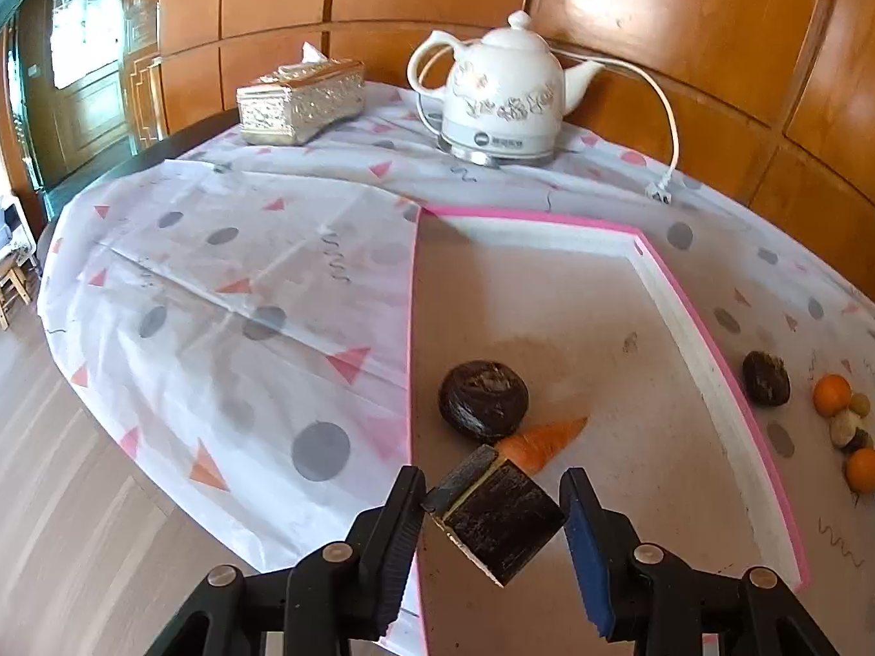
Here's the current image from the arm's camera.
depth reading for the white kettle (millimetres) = 354
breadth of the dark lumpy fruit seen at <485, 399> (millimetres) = 40
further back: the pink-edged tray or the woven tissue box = woven tissue box
